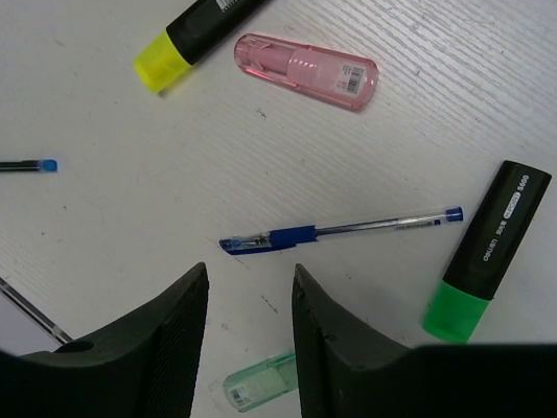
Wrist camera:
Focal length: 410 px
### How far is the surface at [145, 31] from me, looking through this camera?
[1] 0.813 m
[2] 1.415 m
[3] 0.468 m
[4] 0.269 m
[4]

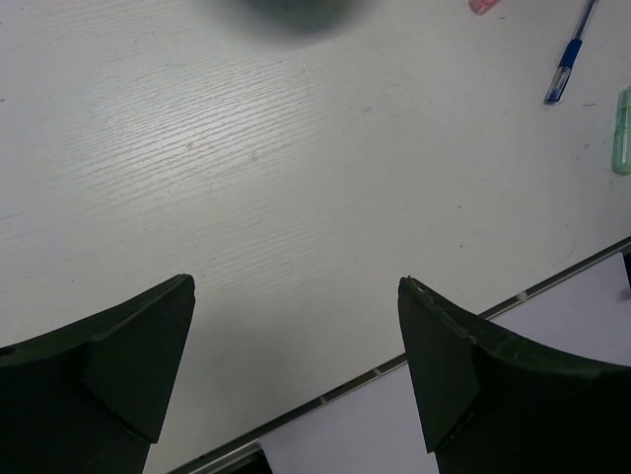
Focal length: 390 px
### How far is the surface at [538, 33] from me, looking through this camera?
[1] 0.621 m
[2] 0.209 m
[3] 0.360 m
[3]

